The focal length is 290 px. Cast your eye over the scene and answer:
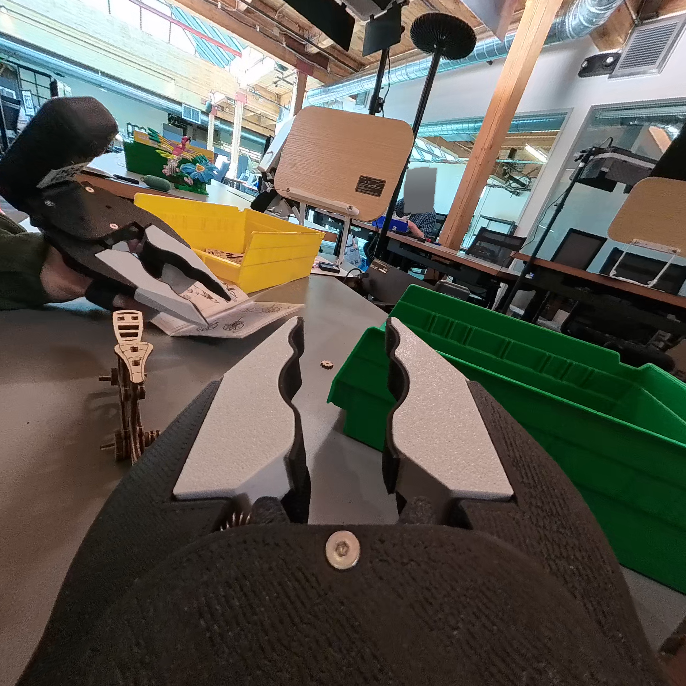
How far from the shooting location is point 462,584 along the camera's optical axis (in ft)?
0.149

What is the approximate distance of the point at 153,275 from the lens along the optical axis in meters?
0.321

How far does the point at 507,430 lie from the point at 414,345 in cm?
4.4

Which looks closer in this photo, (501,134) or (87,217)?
(87,217)

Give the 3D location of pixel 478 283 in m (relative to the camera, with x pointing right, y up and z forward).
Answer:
(0.848, 0.371, 1.834)

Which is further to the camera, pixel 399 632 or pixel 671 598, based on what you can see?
pixel 671 598

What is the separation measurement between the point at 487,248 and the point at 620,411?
256.9cm

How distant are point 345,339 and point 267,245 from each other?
0.646ft

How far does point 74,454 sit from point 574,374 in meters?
0.458

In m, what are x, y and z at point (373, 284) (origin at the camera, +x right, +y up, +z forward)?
(0.084, 0.158, 0.801)

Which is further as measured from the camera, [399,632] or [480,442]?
[480,442]

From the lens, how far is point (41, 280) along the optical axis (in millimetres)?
270

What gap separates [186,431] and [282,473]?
28 millimetres

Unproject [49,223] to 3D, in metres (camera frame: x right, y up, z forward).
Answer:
(-0.232, 0.094, 0.236)

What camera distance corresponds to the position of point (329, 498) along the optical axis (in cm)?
18.9

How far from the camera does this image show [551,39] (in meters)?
2.627

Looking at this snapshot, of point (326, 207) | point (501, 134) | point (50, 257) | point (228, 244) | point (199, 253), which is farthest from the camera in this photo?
point (501, 134)

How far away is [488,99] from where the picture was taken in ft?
13.340

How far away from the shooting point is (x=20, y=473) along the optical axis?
0.156m

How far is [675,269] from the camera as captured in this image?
1900 millimetres

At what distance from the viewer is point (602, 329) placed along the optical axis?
2013 mm

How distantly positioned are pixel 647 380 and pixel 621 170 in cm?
146.8

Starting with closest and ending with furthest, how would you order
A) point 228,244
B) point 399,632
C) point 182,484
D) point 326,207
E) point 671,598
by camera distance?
point 399,632
point 182,484
point 671,598
point 228,244
point 326,207
